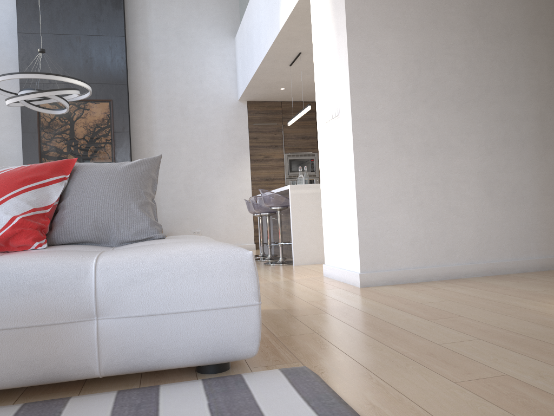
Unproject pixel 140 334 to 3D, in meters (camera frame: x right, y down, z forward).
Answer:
(-0.41, 0.38, 1.46)

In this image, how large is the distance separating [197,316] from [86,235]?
32.9 inches

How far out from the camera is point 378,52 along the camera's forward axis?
3400 millimetres

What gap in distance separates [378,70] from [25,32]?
591cm

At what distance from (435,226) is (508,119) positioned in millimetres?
1022

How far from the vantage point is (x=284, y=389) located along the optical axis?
1.38 m

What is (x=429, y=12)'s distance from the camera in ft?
11.5

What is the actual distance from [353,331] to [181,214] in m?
6.00

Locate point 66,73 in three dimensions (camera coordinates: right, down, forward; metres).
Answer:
(-3.13, -1.99, 7.13)

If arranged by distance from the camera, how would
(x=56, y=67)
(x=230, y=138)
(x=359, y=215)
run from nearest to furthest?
(x=359, y=215), (x=56, y=67), (x=230, y=138)

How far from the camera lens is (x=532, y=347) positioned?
1705 millimetres

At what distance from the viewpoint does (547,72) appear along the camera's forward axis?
3.72 meters

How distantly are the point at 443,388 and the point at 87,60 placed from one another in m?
7.25

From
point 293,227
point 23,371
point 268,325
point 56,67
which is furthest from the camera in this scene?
point 56,67

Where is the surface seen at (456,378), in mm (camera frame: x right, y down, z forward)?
(538, 509, 1435)

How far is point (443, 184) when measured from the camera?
137 inches

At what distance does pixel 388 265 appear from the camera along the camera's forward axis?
3363 mm

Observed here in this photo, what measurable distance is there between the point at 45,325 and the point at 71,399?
0.23 meters

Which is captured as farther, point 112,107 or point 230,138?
point 230,138

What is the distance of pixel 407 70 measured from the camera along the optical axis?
3446mm

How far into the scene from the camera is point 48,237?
6.70 feet

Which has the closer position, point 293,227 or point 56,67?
point 293,227

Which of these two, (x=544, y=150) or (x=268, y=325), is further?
(x=544, y=150)
